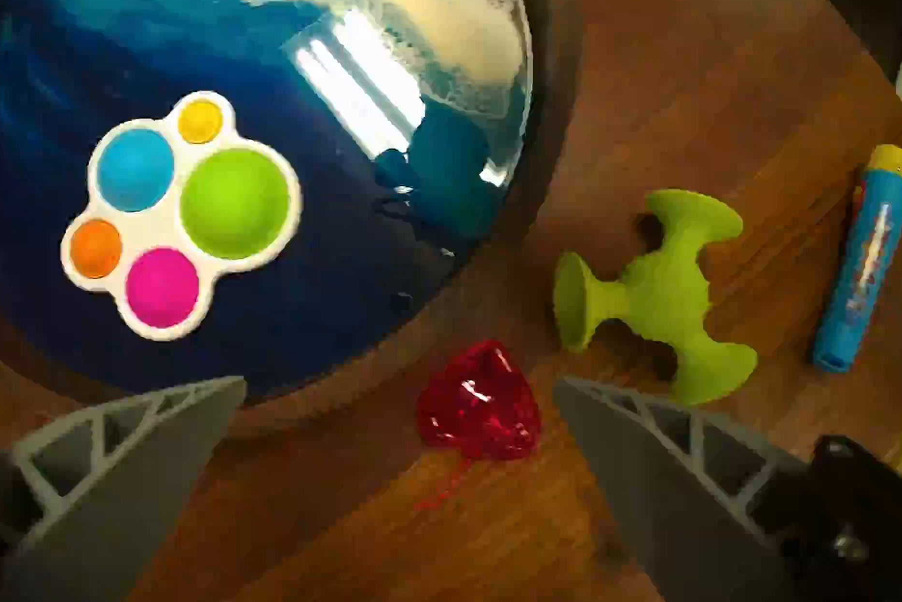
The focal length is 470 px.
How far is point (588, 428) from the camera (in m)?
0.098
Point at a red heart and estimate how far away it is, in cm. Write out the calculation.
Pixel: (477, 407)
Endpoints: (428, 444), (528, 383)
Span in pixels = √((528 − 428)² + (444 − 383)²) = 117 px
Actual span ≈ 6.0 cm
Depth = focal length × actual span ÷ span in pixels = 470 × 6.0 ÷ 117 = 24.1 cm
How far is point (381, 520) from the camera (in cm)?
25.2
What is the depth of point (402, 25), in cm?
26.9
